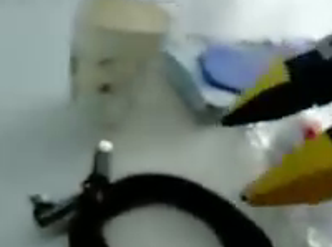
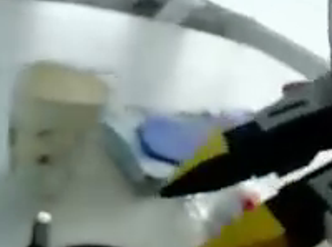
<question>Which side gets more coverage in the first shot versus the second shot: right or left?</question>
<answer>Left.</answer>
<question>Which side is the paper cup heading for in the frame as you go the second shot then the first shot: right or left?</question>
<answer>Right.</answer>
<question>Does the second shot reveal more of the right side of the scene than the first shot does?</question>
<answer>Yes.</answer>
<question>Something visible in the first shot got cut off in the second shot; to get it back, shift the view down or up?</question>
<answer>Down.</answer>
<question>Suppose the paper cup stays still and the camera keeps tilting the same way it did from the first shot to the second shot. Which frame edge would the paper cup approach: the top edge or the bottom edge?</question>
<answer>The bottom edge.</answer>
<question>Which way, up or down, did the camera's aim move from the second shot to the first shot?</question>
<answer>Down.</answer>
